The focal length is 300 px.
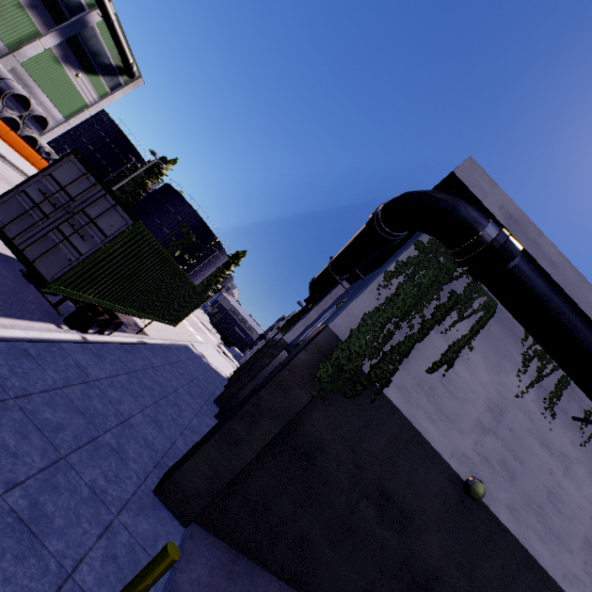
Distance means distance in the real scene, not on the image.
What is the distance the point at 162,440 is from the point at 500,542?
878 centimetres

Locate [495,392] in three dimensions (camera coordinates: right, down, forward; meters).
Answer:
(5.25, 2.55, 7.91)

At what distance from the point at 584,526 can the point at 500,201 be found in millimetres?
8560

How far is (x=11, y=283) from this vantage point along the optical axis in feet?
26.7

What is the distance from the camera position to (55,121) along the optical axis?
32988mm

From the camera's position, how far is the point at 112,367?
28.6 feet

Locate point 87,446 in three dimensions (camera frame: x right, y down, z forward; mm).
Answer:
(-3747, 2700, 5385)

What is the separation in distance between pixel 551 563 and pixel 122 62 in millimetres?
46835

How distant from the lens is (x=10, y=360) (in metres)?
5.42

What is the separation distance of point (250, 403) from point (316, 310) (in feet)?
36.6

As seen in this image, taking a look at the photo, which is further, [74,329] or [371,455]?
[74,329]

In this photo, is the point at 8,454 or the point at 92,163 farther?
the point at 92,163

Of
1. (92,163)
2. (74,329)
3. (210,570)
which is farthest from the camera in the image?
(92,163)

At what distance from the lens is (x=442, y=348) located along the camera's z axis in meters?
7.89

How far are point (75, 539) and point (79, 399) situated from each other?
3037mm

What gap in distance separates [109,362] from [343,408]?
6813mm

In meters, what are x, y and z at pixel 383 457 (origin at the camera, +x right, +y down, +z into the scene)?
(2.10, 3.88, 7.21)

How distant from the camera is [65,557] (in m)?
3.63

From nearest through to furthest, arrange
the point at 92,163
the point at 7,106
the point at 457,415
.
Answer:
the point at 457,415, the point at 7,106, the point at 92,163

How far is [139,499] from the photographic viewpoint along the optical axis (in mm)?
5495

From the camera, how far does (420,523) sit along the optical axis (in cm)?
709

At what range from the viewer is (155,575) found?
320 centimetres

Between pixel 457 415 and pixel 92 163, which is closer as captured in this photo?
pixel 457 415
